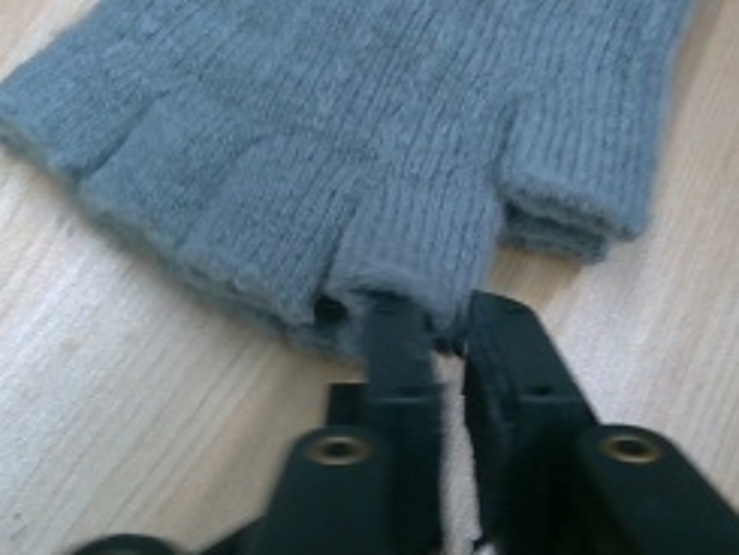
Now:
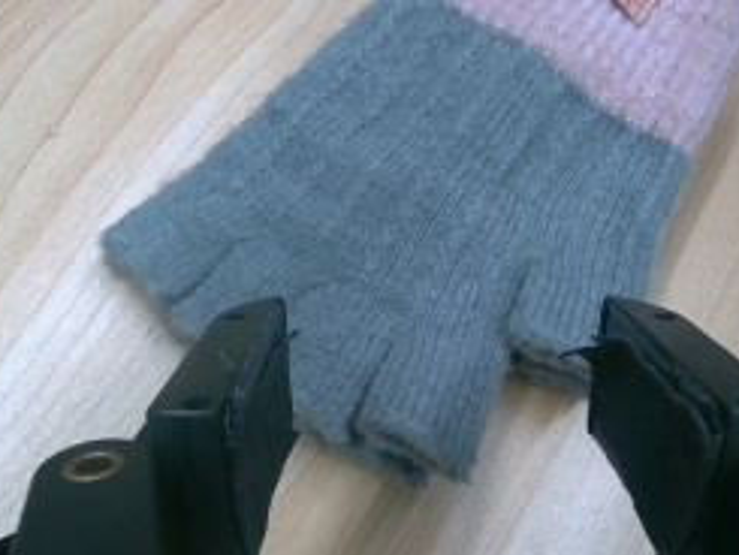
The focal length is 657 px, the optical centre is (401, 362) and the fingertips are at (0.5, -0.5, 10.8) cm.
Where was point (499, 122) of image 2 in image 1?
out of view
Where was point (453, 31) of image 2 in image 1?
out of view
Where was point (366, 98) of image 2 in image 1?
out of view
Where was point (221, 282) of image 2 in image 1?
[140, 146]
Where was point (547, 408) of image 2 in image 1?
[545, 281]
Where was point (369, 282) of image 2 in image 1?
[323, 129]
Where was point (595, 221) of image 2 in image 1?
[593, 46]
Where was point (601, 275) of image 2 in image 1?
[605, 108]
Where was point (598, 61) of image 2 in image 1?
out of view
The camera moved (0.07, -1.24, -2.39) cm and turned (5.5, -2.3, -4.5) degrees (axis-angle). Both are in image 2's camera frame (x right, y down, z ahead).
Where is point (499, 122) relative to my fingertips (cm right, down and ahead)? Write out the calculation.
Same point in image 1: out of view, so can't triangulate
Estimated depth ≈ 15.6 cm
Right of the camera = (x − centre x) × depth / focal length = (499 − 401) × 15.6 / 657 = 2.3 cm
Down from the camera = (y − centre y) × depth / focal length = (122 − 362) × 15.6 / 657 = -5.7 cm
From the fingertips = (right, down, depth) − fingertips = (2.3, -5.7, 15.6) − (0.5, -0.5, 10.8) = (1.8, -5.2, 4.8) cm
Between the fingers? no
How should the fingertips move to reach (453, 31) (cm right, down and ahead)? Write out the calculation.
Same point in image 1: out of view, so can't triangulate
Estimated depth ≈ 15.9 cm
Right of the camera = (x − centre x) × depth / focal length = (453 − 401) × 15.9 / 657 = 1.3 cm
Down from the camera = (y − centre y) × depth / focal length = (31 − 362) × 15.9 / 657 = -8.0 cm
From the fingertips = (right, down, depth) − fingertips = (1.3, -8.0, 15.9) − (0.5, -0.5, 10.8) = (0.8, -7.5, 5.1) cm
Between the fingers? no
